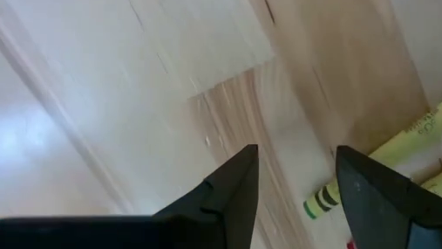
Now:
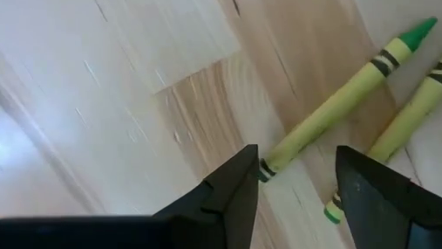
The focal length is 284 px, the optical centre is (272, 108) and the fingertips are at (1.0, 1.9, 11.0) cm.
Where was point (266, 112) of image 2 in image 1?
[298, 119]
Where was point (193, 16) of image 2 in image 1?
[228, 24]
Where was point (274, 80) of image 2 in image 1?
[306, 88]
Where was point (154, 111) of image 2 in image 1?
[185, 116]
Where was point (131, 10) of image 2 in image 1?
[166, 17]
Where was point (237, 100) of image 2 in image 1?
[269, 106]
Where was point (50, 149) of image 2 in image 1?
[81, 142]
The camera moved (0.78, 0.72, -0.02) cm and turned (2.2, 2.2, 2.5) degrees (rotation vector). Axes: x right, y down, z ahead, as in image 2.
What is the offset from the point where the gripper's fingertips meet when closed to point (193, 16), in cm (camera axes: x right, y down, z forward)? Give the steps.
Same point in image 1: (228, 24)
Lens distortion: small
Corrected for the turn = (228, 24) rotated by (-2.2, -2.2, -2.5) degrees = (214, 37)
Parallax in x = 214 - 193 = 21 px
Pixels from centre = 214 - 272 = -58 px
Depth = (focal length * move right - pixels from centre * move ahead) / parallax = (284 * 0.78 - (-58) * (-0.02)) / 21 = (221.52 - 1.16) / 21 = 220.36 / 21 = 10.5 cm
Right of the camera = (x - centre x) * depth / focal length = (193 - 272) * 10.5 / 284 = -2.9 cm
Down from the camera = (y - centre y) * depth / focal length = (16 - 108) * 10.5 / 284 = -3.4 cm
From the fingertips = (right, down, depth) - fingertips = (-2.9, -3.4, 10.5) - (1.0, 1.9, 11.0) = (-3.9, -5.3, -0.5) cm
Between the fingers? no
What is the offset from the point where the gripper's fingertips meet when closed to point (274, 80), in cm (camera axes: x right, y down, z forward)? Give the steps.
Same point in image 1: (306, 88)
Lens distortion: small
Corrected for the turn = (306, 88) rotated by (-2.2, -2.2, -2.5) degrees = (294, 98)
Parallax in x = 294 - 274 = 20 px
Pixels from centre = 294 - 272 = 22 px
Depth = (focal length * move right - pixels from centre * move ahead) / parallax = (284 * 0.78 - 22 * (-0.02)) / 20 = (221.52 - (-0.44)) / 20 = 221.96 / 20 = 11.1 cm
Right of the camera = (x - centre x) * depth / focal length = (274 - 272) * 11.1 / 284 = 0.1 cm
Down from the camera = (y - centre y) * depth / focal length = (80 - 108) * 11.1 / 284 = -1.1 cm
From the fingertips = (right, down, depth) - fingertips = (0.1, -1.1, 11.1) - (1.0, 1.9, 11.0) = (-0.9, -3.0, 0.1) cm
Between the fingers? no
